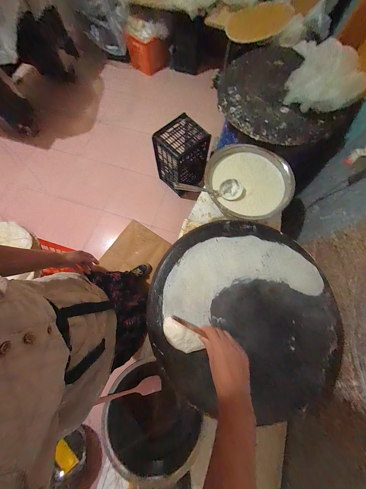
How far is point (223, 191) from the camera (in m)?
0.712
